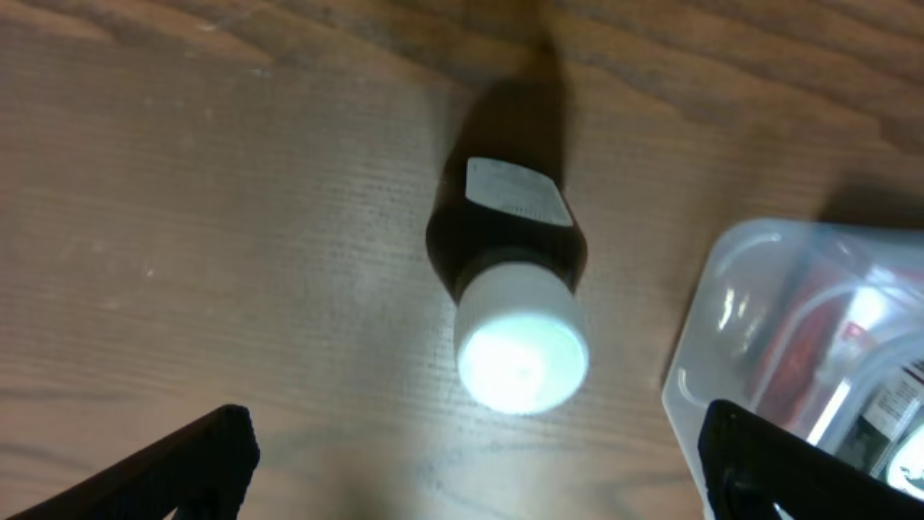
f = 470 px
what in-plane offset gets the end effector aligned with the dark bottle at pixel (x=506, y=239) in the wrist cam view
No need to be exact. -> Right 1 cm and up 2 cm
how far the white cap at pixel (x=521, y=344) from gripper fingers
No need to be exact. -> 2 cm
How far must the jaws travel forward to reach the level of the dark bottle at pixel (x=506, y=239)? No need to be exact. -> 5 cm
